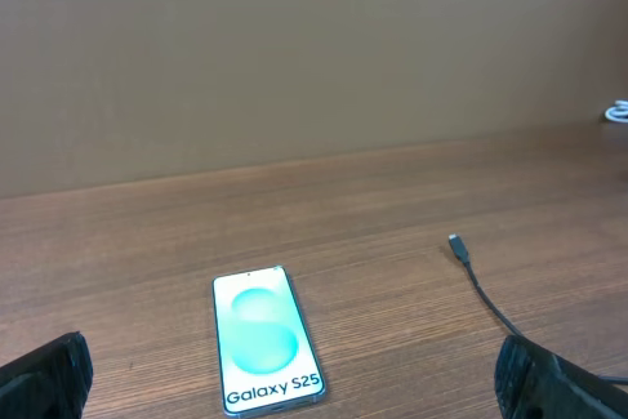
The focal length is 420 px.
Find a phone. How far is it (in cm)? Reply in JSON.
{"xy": [268, 366], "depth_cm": 30.0}
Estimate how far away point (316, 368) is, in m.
0.300
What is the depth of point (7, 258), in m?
0.440
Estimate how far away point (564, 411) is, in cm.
7.3
